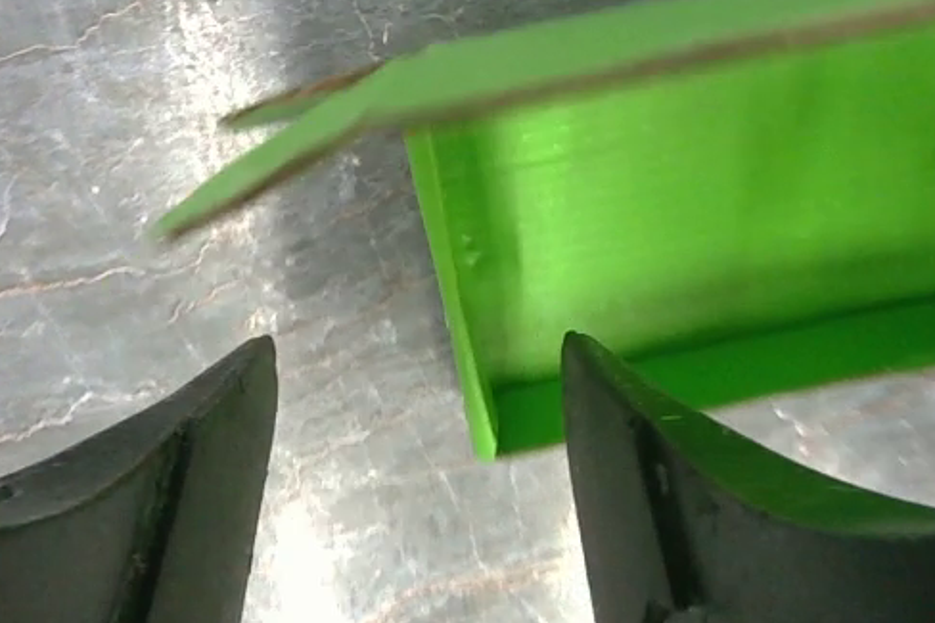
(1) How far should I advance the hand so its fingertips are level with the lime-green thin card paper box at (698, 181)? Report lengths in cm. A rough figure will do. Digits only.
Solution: 4
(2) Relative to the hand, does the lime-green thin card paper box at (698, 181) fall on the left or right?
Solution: right
